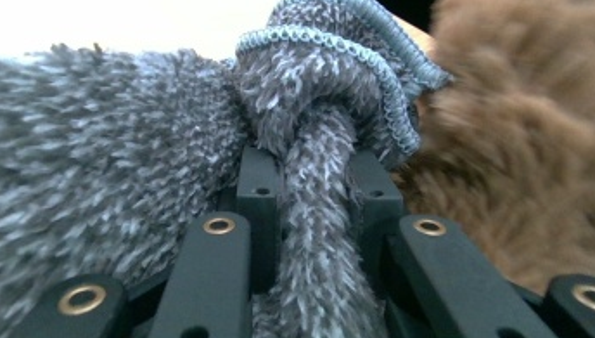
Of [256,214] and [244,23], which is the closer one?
[256,214]

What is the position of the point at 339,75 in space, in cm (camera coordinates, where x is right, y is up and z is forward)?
(1.1, 2.4, 9.6)

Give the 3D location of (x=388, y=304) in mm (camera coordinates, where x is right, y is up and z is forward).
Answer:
(19, -28, 77)

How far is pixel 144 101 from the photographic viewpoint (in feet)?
0.301

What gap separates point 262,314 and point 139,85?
0.062m

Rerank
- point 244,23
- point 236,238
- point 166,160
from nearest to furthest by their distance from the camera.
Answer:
point 236,238, point 166,160, point 244,23

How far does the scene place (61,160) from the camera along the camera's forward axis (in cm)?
7.8

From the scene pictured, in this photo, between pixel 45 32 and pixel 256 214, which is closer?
pixel 256 214

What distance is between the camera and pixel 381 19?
0.362 feet

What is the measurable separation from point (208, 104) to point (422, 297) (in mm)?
71

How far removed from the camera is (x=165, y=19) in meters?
0.350

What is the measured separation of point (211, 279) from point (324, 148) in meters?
0.045

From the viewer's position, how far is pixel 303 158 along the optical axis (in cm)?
9.1

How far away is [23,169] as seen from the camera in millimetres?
74

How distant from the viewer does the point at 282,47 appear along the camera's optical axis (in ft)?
0.318

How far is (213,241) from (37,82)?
0.052m

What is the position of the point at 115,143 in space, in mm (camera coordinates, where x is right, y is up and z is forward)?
(-42, 6, 84)

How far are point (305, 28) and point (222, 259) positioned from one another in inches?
2.49

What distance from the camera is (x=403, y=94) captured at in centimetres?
10.8

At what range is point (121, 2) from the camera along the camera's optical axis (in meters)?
0.351

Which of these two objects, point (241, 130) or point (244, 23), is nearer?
point (241, 130)

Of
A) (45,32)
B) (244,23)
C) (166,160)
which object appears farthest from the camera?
(244,23)

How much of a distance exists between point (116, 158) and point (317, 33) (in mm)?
58
